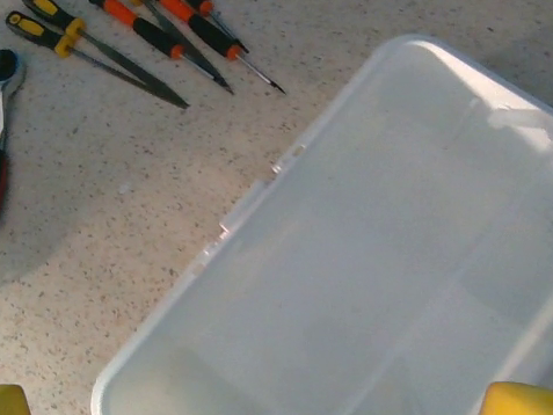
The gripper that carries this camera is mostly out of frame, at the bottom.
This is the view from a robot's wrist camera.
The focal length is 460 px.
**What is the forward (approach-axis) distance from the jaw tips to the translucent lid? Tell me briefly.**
181 mm forward.

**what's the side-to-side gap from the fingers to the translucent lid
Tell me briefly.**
Around 108 mm to the right.

